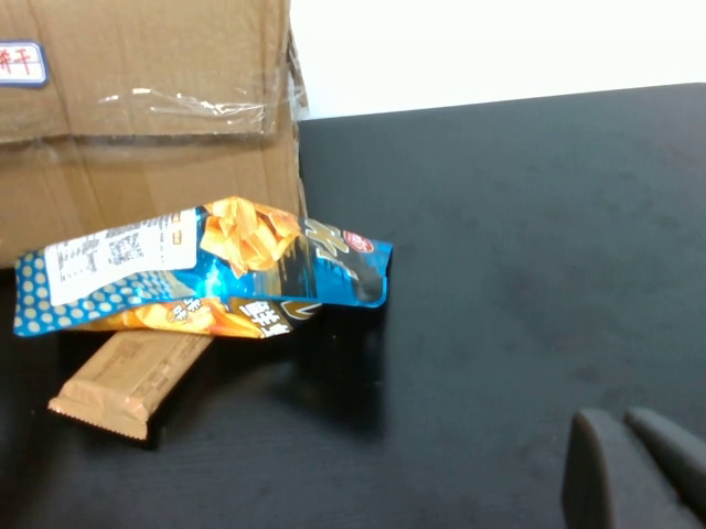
1. Tell me the distance from the viewpoint to the bag at (209, 277). [inches] Answer in JSON.
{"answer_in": 14.4}
2. So which is further, point (534, 336) or point (423, 514)? Answer in JSON.
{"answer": "point (534, 336)"}
3. How far does the bag at (209, 277) sit from point (534, 336), in inches? Answer in JSON.
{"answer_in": 7.8}
4. Between point (67, 425) and point (87, 182), how much farther out is the latter, in inches? Answer in JSON.
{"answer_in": 3.3}
